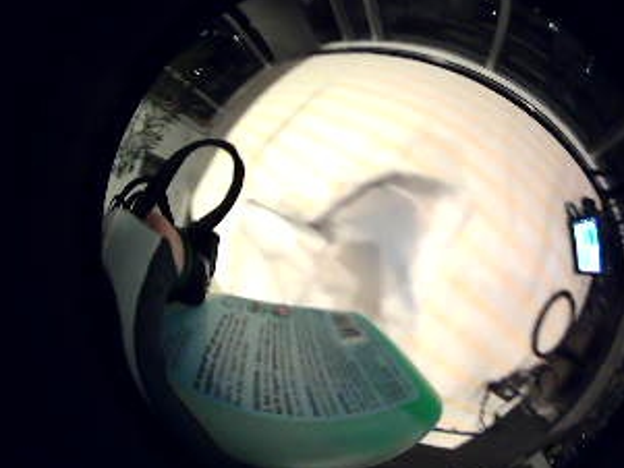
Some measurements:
The depth of the spot at pixel (457, 346) is 161 mm.
The depth of the spot at pixel (345, 212) is 272 mm.
The depth of the spot at pixel (442, 145) is 211 mm.
The depth of the spot at pixel (297, 172) is 347 mm.
The depth of the spot at pixel (314, 199) is 317 mm.
